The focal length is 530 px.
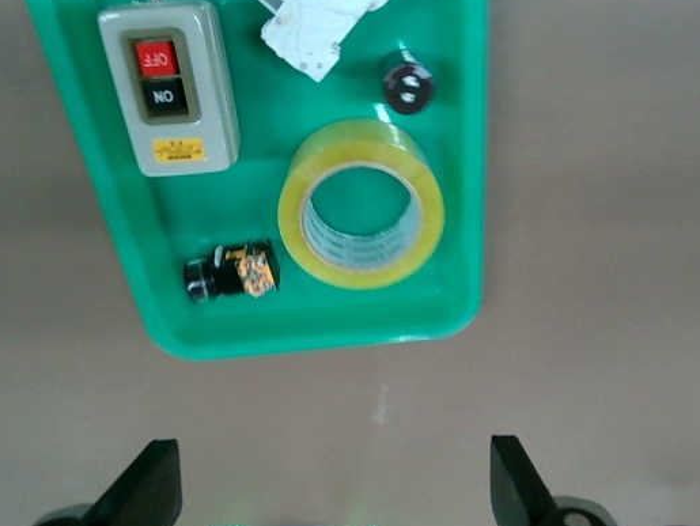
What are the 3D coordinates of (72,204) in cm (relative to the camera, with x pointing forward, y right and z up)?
(39.6, -20.6, 4.4)

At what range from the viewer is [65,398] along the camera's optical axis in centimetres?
49.7

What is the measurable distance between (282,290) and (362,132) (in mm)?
159

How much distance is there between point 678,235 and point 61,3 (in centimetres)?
46.7

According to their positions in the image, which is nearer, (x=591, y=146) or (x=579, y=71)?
(x=579, y=71)

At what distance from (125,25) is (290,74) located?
0.104 meters

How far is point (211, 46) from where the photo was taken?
0.303 m

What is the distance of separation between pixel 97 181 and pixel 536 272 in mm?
338

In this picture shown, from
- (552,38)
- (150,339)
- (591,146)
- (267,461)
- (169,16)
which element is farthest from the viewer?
(267,461)

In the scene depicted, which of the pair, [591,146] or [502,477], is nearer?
[502,477]

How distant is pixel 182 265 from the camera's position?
425mm

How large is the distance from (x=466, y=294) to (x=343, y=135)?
161 mm

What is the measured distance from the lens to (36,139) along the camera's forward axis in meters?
0.370

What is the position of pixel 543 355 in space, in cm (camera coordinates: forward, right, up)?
(47.9, 17.7, -8.5)

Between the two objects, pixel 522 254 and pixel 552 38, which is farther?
pixel 522 254

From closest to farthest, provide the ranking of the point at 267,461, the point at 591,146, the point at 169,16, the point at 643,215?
the point at 169,16
the point at 591,146
the point at 643,215
the point at 267,461

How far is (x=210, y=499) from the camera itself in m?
0.577

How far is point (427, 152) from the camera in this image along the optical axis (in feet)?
1.235

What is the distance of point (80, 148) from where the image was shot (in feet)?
1.127

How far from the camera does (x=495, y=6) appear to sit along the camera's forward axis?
0.327m

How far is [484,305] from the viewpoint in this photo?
44.9cm

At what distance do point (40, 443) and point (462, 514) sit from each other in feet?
1.476

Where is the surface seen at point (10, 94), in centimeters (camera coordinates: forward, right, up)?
(35.4, -22.6, 11.2)
